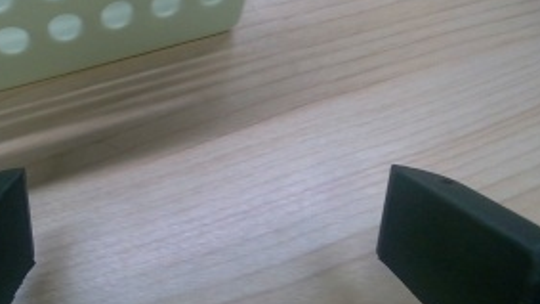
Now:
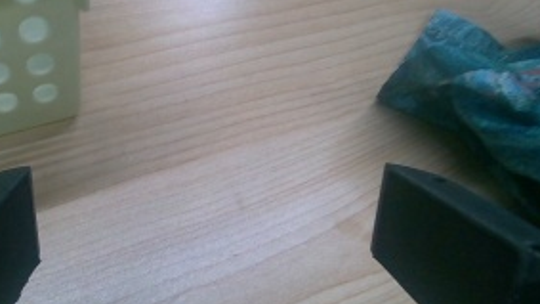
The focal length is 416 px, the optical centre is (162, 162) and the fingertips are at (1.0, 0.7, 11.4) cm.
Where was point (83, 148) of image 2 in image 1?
[247, 66]
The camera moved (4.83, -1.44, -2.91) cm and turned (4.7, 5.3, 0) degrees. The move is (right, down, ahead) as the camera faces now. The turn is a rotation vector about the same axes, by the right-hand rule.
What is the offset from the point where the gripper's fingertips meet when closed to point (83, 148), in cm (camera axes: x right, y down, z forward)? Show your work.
In image 1: (247, 66)
Lens distortion: small
Corrected for the turn = (247, 66) rotated by (-4.7, -5.3, 0) degrees = (207, 102)
Parallax in x = 207 - 83 = 124 px
Pixels from centre = 207 - 162 = 45 px
Depth = (focal length * move right - pixels from centre * move ahead) / parallax = (416 * 4.83 - 45 * (-2.91)) / 124 = (2009.28 - (-130.95)) / 124 = 2140.23 / 124 = 17.3 cm
Right of the camera = (x - centre x) * depth / focal length = (83 - 162) * 17.3 / 416 = -3.3 cm
Down from the camera = (y - centre y) * depth / focal length = (148 - 162) * 17.3 / 416 = -0.6 cm
From the fingertips = (right, down, depth) - fingertips = (-3.3, -0.6, 17.3) - (1.0, 0.7, 11.4) = (-4.3, -1.3, 5.9) cm
Between the fingers? no
